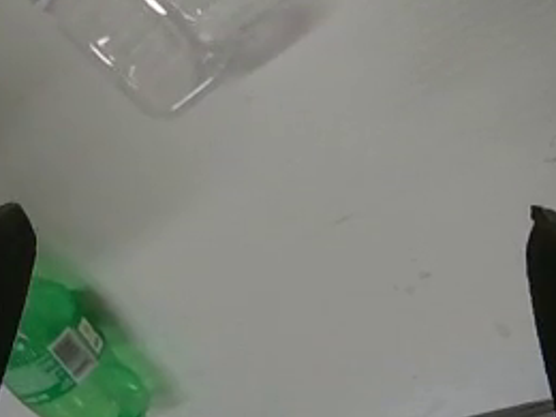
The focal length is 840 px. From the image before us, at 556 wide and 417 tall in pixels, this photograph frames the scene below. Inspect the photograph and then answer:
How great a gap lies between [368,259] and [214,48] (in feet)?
0.46

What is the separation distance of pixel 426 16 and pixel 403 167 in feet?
0.27

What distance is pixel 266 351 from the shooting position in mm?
518

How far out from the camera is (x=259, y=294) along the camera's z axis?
0.49 m

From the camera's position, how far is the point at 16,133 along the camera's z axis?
1.502ft

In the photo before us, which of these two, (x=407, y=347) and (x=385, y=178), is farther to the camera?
(x=407, y=347)

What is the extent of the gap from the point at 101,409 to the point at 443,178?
266mm

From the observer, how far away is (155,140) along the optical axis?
0.43m

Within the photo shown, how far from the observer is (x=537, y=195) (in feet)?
1.28

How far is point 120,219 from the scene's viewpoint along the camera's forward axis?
47.8 centimetres

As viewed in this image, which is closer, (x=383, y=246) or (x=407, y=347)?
(x=383, y=246)

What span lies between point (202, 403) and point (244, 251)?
149 mm

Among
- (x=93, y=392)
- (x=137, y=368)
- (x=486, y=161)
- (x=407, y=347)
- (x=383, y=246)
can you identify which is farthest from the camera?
(x=137, y=368)

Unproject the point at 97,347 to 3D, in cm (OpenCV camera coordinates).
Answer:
(-10.9, 8.4, 52.5)

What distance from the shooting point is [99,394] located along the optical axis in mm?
527

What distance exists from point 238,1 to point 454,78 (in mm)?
101

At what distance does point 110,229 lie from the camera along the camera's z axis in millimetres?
486

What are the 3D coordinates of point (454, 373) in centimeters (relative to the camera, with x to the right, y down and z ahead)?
(10.1, 9.3, 48.3)

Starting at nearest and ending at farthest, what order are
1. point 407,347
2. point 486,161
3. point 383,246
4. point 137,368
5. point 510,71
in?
point 510,71 → point 486,161 → point 383,246 → point 407,347 → point 137,368

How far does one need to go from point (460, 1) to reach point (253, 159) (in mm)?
137

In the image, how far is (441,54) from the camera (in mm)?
356

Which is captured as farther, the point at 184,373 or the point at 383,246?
the point at 184,373

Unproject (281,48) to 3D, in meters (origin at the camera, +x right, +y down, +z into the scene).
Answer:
(0.002, -0.073, 0.376)
